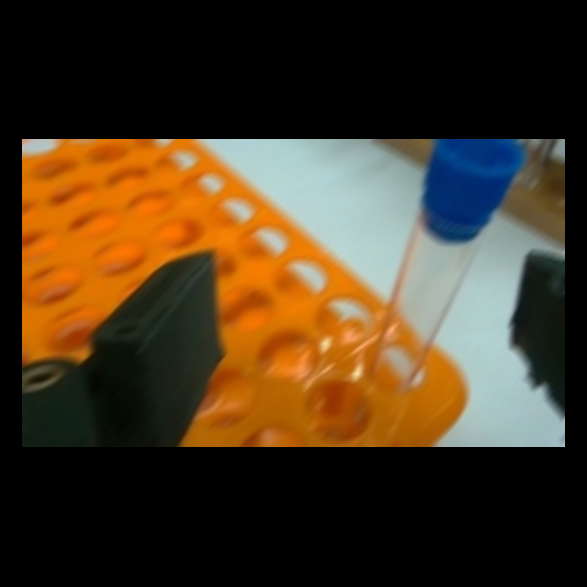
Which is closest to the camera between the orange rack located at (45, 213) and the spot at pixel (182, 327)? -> The spot at pixel (182, 327), it seems.
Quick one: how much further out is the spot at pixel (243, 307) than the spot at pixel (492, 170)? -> Something like 79 millimeters.
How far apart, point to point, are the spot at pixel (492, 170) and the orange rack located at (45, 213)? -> About 164 millimeters.
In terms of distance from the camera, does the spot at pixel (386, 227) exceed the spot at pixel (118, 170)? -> Yes
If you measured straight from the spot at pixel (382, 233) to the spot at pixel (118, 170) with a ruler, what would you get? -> I get 138 millimeters.
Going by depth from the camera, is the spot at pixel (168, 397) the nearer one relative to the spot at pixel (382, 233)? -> Yes
